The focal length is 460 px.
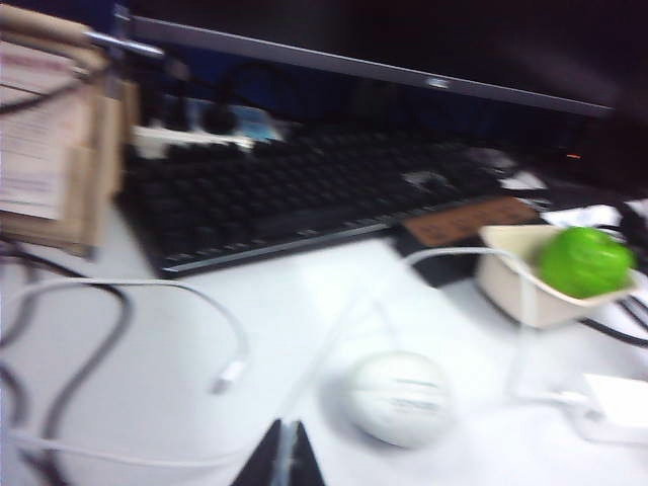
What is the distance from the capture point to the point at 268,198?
1.374 feet

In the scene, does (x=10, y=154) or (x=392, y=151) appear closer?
(x=10, y=154)

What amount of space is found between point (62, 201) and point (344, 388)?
0.781ft

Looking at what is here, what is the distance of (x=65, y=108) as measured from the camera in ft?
1.037

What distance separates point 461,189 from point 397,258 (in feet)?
0.459

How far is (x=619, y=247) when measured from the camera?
46.7 cm

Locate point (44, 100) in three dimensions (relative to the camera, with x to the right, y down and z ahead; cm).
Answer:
(-19.3, -9.6, 30.9)

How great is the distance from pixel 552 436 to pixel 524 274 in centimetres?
12.7

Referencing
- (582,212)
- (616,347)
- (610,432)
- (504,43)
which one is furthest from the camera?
(582,212)

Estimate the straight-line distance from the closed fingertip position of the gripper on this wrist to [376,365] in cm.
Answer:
21.1

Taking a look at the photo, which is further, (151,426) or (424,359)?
(424,359)

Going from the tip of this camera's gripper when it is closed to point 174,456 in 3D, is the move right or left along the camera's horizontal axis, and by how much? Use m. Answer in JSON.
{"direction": "left", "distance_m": 0.080}

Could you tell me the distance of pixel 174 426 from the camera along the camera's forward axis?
10.80 inches

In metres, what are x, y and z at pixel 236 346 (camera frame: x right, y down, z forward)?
(-0.069, 0.074, 0.330)

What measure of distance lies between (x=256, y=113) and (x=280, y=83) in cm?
5.9

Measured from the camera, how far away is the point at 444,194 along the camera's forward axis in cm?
52.6

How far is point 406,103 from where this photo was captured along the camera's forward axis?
619mm

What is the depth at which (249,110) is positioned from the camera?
0.553 meters

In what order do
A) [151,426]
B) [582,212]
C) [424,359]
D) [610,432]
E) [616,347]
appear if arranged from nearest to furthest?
1. [151,426]
2. [424,359]
3. [610,432]
4. [616,347]
5. [582,212]

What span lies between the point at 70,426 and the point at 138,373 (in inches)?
1.85

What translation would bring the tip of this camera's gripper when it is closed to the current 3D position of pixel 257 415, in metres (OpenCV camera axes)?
(-0.039, 0.072, 0.200)

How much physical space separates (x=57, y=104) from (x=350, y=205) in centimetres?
25.2

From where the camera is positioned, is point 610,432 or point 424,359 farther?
point 610,432

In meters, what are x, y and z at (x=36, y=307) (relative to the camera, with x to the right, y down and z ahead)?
(-0.196, 0.042, 0.307)

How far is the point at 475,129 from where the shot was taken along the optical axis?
795mm

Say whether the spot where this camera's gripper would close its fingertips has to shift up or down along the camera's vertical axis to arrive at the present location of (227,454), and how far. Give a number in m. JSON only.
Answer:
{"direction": "down", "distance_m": 0.085}

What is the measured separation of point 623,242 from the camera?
2.065 feet
